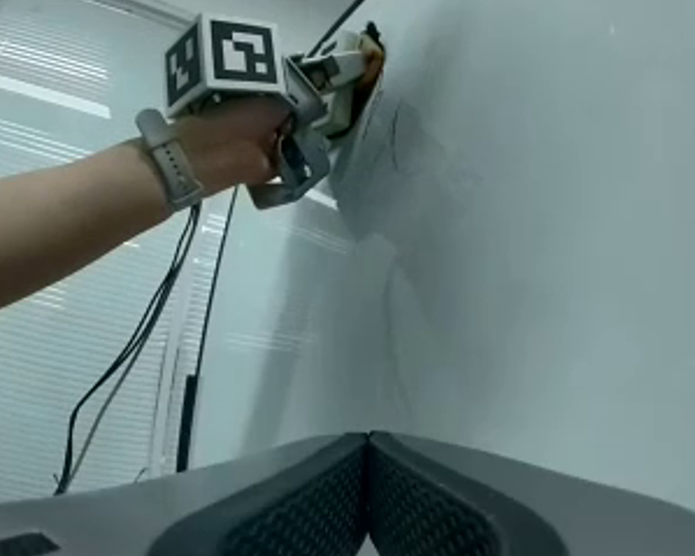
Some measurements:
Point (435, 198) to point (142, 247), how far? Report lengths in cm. Roughly 108.5cm
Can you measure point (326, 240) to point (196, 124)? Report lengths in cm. Roughly 15.5cm
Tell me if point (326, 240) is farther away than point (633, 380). Yes
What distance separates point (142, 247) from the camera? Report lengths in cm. Roughly 104.3cm
